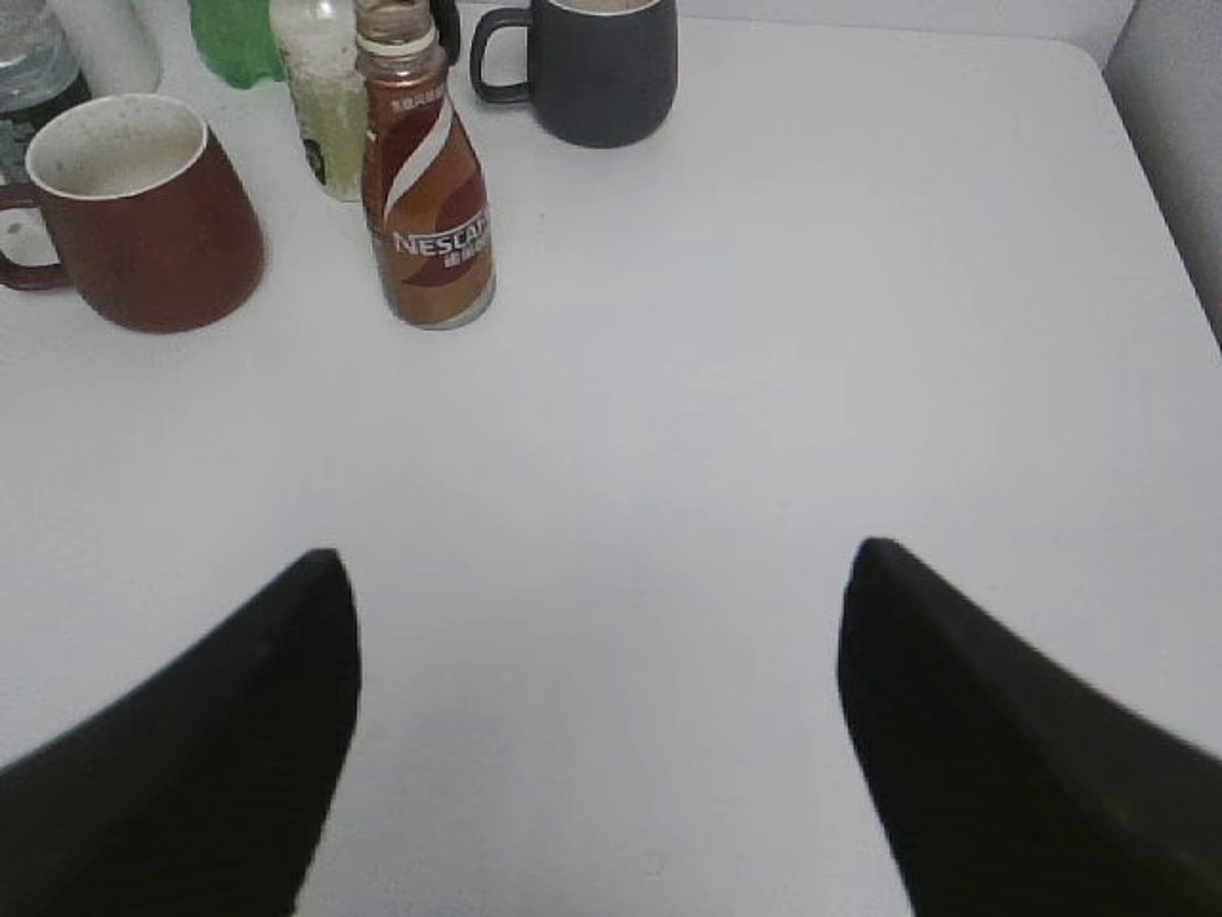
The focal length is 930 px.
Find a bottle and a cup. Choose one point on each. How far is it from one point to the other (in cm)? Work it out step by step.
Bottle: at (426, 195), depth ≈ 39.8 cm
Cup: at (159, 209), depth ≈ 40.0 cm
Offset in the image plane ≈ 11.3 cm
Depth offset = 40.0 - 39.8 = 0.2 cm
Straight-line distance = sqrt(offset in the image plane^2 + depth offset^2) = sqrt(11.3^2 + 0.2^2) = 11.3 cm
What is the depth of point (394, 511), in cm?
39.3
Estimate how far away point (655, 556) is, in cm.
38.3
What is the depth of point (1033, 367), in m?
0.45
